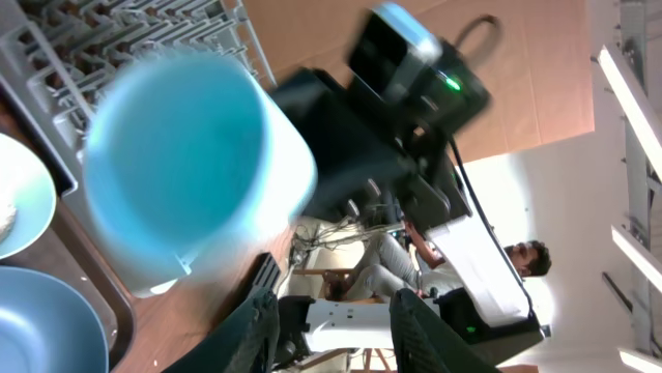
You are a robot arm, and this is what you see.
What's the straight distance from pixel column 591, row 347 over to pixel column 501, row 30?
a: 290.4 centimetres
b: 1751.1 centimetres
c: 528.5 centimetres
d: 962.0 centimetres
c: 528.5 centimetres
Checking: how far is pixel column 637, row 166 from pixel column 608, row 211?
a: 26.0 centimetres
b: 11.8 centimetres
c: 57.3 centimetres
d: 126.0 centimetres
c: 57.3 centimetres
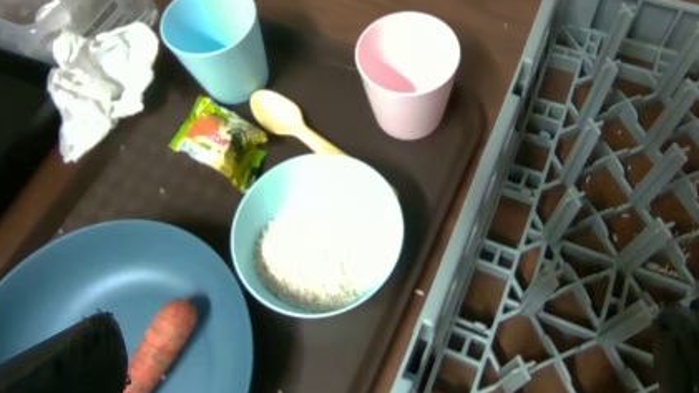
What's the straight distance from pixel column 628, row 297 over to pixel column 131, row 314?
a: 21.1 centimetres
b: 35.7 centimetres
b: 35.7 centimetres
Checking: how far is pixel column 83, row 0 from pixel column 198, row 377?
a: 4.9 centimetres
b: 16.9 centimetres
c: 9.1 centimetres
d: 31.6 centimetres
d: 31.6 centimetres
